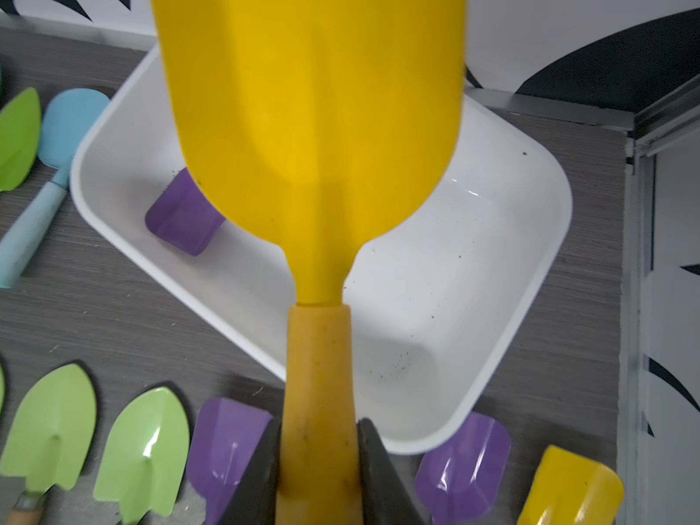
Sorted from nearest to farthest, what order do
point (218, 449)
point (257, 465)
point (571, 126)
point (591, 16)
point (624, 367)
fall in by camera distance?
point (257, 465) < point (218, 449) < point (591, 16) < point (624, 367) < point (571, 126)

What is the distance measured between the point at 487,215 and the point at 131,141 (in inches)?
13.21

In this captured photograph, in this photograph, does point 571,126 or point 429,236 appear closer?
point 429,236

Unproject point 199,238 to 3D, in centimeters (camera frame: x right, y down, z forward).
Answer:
(-13.9, -2.1, 25.9)

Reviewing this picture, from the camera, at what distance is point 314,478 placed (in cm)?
6.8

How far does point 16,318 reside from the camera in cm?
25.6

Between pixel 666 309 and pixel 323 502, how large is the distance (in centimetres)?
40.9

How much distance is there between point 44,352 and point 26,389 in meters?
0.034

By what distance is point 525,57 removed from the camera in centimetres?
30.8

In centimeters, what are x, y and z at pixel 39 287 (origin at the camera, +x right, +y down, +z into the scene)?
(-30.8, 2.3, 26.2)

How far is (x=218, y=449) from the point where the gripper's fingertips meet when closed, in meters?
0.204

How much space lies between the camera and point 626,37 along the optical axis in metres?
0.281

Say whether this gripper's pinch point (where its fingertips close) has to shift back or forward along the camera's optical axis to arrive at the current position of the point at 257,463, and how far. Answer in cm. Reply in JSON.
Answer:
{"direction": "back", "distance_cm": 2.3}

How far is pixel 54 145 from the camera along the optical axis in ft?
0.893

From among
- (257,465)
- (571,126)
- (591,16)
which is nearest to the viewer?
(257,465)

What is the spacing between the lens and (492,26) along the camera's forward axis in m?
0.283

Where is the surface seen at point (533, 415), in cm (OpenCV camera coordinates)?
(16.1, 12.7, 27.7)

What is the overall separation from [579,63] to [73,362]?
555 millimetres

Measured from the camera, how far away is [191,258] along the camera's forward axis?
0.268 metres

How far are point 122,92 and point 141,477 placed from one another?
0.310m

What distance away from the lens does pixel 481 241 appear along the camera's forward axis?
11.39 inches

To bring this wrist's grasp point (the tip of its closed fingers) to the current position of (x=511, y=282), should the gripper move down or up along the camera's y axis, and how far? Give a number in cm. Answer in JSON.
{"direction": "up", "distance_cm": 3.7}

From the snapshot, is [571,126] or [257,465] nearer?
[257,465]

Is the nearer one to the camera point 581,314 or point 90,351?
point 90,351

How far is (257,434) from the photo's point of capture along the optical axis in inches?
9.38

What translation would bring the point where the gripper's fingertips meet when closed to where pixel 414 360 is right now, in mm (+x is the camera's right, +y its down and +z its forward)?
(65, 31, 175)

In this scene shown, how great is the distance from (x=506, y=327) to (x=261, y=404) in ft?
0.690
